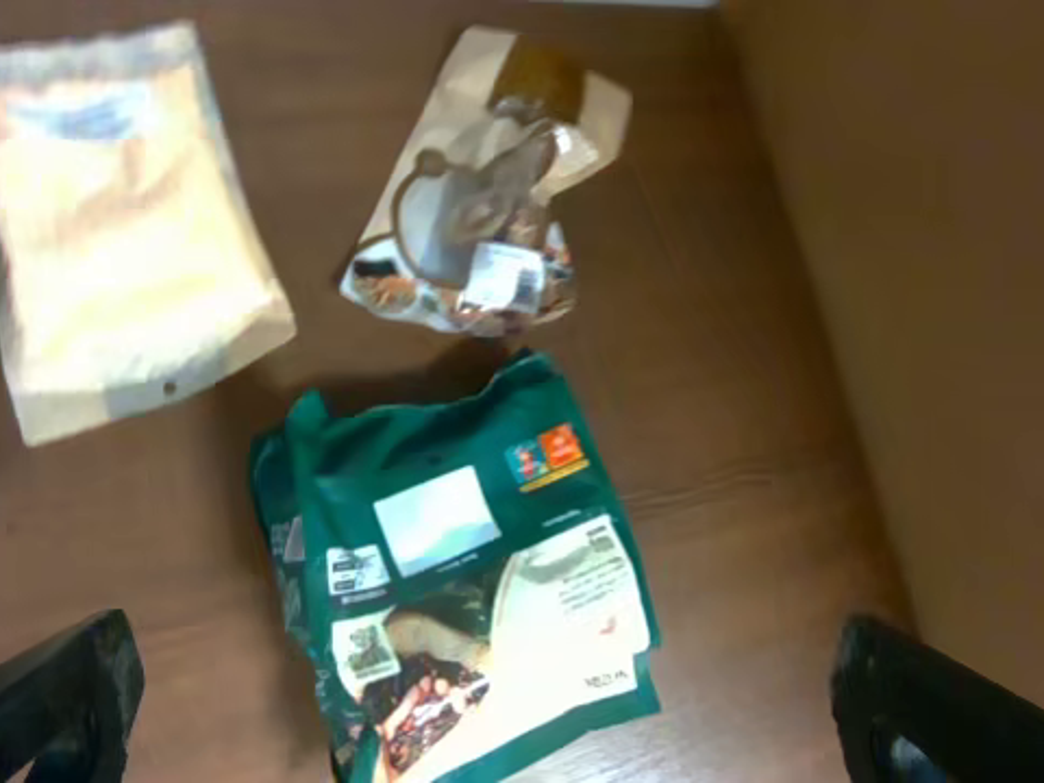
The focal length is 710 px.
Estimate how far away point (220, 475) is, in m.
0.410
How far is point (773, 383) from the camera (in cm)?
56.4
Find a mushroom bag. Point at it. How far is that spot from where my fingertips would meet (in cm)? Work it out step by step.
Where the fingertips would meet: at (486, 648), depth: about 9.5 cm
Mushroom bag: at (473, 623), depth: about 36.2 cm
Forward = object depth - fingertip depth = 36.2 - 9.5 = 26.7 cm
Right of the fingertips: about -0.7 cm
Down from the fingertips: about 8.5 cm
Total distance = sqrt(forward^2 + right^2 + down^2) = sqrt(26.7^2 + (-0.7)^2 + 8.5^2) = 28.0 cm
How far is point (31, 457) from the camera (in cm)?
37.9
